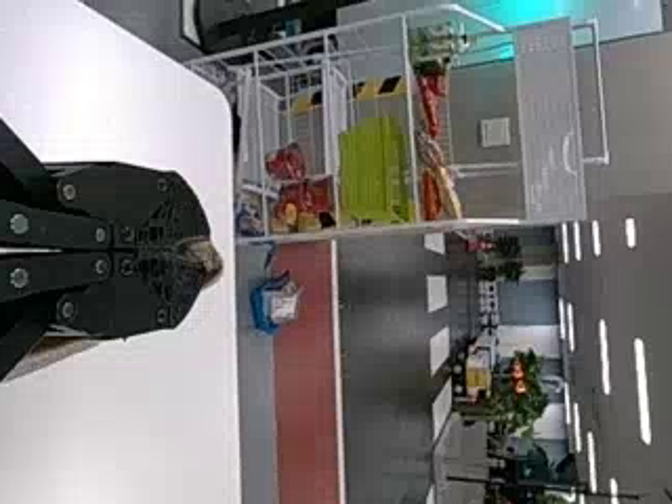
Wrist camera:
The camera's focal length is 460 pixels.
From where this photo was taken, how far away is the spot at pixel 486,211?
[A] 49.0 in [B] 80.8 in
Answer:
B
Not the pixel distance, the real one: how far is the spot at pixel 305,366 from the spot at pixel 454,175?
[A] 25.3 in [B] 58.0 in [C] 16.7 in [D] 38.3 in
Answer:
B
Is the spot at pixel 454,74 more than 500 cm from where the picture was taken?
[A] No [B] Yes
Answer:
A
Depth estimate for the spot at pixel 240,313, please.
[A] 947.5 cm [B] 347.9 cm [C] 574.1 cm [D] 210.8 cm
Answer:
D
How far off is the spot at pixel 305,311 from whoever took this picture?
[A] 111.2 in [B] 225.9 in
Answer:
A
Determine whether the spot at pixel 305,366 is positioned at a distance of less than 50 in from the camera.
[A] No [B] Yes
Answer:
A
